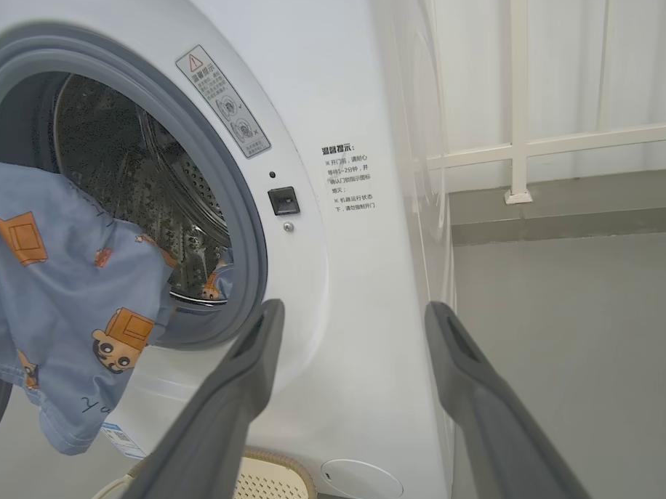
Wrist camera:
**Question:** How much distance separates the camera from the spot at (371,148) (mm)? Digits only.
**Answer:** 222

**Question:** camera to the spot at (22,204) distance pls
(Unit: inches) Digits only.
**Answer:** 10.2

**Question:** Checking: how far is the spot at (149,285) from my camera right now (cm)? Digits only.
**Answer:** 29.3

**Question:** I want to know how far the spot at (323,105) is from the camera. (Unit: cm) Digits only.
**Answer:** 21.7

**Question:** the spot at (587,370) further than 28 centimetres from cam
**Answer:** Yes.

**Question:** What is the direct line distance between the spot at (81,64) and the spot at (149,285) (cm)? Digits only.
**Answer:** 17.7

